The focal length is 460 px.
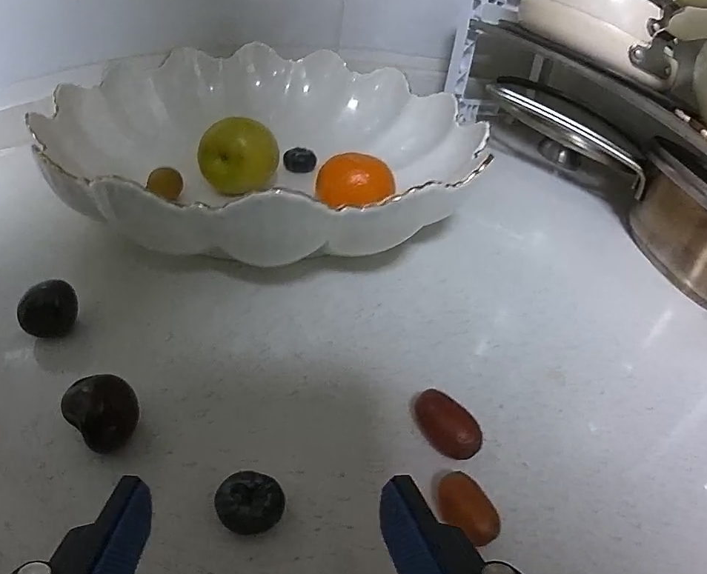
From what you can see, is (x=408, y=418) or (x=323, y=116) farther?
(x=323, y=116)

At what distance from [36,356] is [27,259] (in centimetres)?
8.2

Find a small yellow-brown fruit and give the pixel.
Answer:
(164,182)

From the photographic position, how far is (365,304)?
228mm

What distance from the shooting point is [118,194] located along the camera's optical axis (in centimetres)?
15.6

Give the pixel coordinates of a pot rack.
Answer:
(632, 94)

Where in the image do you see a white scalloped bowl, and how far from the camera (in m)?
(259, 236), 0.179 m

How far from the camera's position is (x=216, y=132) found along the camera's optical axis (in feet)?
0.812

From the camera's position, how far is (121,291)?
0.675ft

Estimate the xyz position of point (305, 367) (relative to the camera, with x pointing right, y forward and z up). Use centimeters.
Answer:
(-2.0, 19.0, -3.4)

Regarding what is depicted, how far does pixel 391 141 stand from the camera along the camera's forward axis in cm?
33.9

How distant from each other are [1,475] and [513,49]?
63.2cm

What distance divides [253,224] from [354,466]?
0.099 m

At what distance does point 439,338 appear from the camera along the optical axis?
22.0cm

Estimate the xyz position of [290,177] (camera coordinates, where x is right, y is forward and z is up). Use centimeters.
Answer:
(-4.0, 29.9, 7.4)

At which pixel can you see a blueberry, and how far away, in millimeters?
[250, 501], 128 millimeters

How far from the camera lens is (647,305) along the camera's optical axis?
11.66 inches

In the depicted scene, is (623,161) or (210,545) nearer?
(210,545)

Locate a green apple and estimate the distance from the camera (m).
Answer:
(237,155), 0.246 m

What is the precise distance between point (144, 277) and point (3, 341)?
0.262ft

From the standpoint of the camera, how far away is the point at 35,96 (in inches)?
12.44
